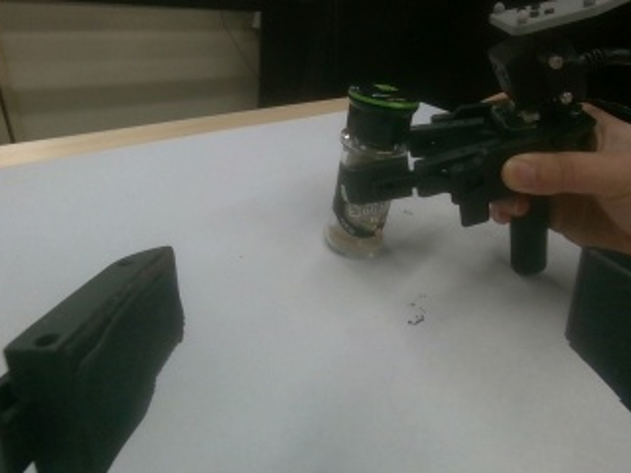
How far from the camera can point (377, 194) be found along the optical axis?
247mm

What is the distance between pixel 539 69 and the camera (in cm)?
20.7

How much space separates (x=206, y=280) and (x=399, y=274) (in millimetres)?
121

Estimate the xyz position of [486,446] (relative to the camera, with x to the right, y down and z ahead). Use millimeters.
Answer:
(73, 90, 180)

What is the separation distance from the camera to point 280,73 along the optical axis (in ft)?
5.378

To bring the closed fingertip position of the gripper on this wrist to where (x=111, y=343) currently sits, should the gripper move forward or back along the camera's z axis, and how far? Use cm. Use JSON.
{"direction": "back", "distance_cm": 4.5}

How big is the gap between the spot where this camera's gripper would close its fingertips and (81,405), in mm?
72

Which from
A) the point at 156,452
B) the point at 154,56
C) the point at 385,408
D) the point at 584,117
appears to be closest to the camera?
the point at 156,452

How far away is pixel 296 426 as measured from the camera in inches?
7.05

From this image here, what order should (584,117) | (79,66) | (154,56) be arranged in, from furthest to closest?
(154,56) → (79,66) → (584,117)

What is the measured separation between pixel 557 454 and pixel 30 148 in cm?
48.8

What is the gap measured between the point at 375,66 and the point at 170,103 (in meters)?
0.925

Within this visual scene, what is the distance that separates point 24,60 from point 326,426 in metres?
1.481

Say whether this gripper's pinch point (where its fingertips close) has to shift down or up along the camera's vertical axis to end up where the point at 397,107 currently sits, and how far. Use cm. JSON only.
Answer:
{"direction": "up", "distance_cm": 7.9}

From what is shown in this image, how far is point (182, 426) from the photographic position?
17.3 cm

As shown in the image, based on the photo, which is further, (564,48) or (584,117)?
(584,117)

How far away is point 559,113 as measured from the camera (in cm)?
22.0

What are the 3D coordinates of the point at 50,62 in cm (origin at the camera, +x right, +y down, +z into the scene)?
(-79.5, -52.4, 130.2)

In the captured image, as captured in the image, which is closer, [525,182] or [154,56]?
[525,182]

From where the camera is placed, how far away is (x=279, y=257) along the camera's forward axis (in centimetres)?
28.0

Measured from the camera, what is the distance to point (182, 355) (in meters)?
0.204

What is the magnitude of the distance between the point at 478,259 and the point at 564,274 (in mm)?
63

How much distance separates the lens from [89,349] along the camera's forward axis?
0.064 metres

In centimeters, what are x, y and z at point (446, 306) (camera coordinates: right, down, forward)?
(7.9, 4.2, 25.6)

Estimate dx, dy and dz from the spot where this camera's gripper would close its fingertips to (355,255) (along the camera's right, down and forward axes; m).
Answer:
(0.014, 0.005, 0.172)

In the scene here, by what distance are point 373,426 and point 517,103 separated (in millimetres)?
183
